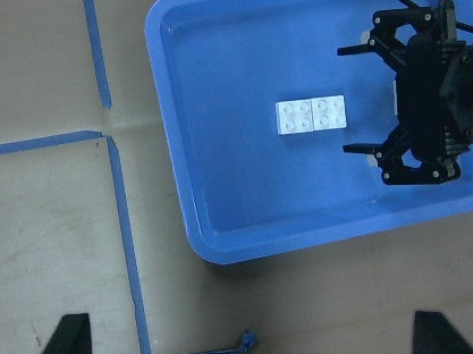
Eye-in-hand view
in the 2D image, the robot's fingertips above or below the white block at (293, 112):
below
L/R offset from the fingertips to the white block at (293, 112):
6.5 centimetres right
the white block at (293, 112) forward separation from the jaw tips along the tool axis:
35.7 centimetres
